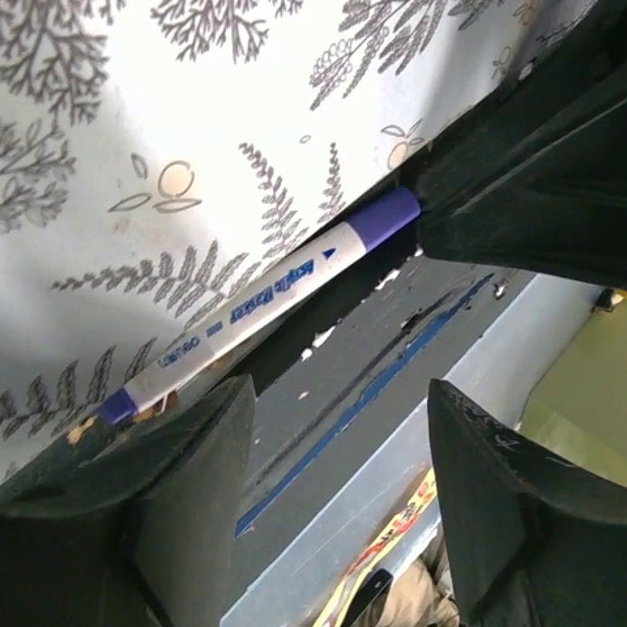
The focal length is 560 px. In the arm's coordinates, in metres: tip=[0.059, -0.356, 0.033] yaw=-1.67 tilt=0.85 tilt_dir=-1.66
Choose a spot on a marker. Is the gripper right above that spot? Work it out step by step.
Marker: pixel (337, 248)
Going straight down, the gripper lands at: (263, 334)
Error right in the picture ≈ 0.034 m
Error up in the picture ≈ 0.008 m
Picture right, in the arm's axes = (cos(yaw), sin(yaw)) = (cos(-1.67), sin(-1.67)) = (-0.099, -0.995)
Picture up, in the arm's axes = (-sin(yaw), cos(yaw)) = (0.995, -0.099)
Move = error right * picture right + error up * picture up = 0.034 * (-0.099, -0.995) + 0.008 * (0.995, -0.099) = (0.005, -0.035) m
Target = tip + move = (0.059, -0.356) + (0.005, -0.035) = (0.064, -0.391) m
Distance to move = sqrt(0.005^2 + (-0.035)^2) = 0.035 m
Lined up (within 0.02 m)? 0.035 >= 0.02, so no
